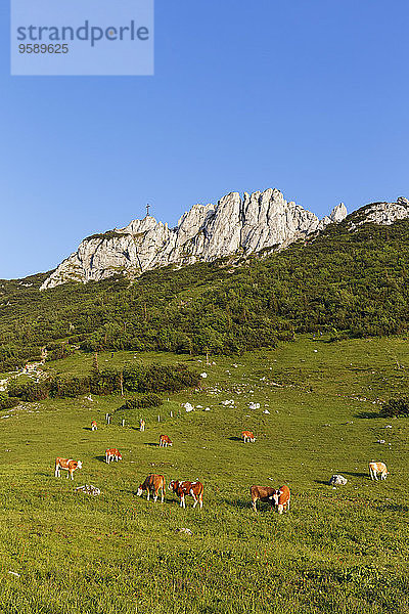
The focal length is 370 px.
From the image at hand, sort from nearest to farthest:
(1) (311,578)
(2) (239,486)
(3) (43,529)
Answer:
1. (1) (311,578)
2. (3) (43,529)
3. (2) (239,486)

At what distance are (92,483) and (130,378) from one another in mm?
33914

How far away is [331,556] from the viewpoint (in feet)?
39.3

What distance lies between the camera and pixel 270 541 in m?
13.0

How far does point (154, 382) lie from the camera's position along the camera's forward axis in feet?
171

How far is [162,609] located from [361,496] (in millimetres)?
15448

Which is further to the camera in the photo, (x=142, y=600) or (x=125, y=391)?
(x=125, y=391)

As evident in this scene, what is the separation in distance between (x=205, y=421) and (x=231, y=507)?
23861mm

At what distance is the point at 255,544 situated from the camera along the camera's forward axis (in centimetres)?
1259

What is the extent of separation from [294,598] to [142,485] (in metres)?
11.2

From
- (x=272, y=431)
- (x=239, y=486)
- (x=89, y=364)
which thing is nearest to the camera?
(x=239, y=486)

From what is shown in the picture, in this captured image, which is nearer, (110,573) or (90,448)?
(110,573)

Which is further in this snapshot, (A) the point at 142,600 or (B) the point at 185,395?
(B) the point at 185,395

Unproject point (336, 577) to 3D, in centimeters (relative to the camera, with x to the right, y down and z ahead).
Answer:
(363, 741, 1009)

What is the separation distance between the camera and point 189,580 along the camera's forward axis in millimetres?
9695

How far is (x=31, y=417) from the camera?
44750mm

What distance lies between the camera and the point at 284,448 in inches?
1257

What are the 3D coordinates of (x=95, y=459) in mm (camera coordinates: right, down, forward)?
(-7934, 11137, 26828)

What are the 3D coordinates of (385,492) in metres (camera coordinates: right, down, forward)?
(10.14, 10.37, 20.58)

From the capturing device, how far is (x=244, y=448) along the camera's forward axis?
3164 cm

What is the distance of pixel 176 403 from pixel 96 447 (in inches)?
591

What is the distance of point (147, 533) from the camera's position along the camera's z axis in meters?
13.3

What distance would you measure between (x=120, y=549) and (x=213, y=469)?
14584 millimetres
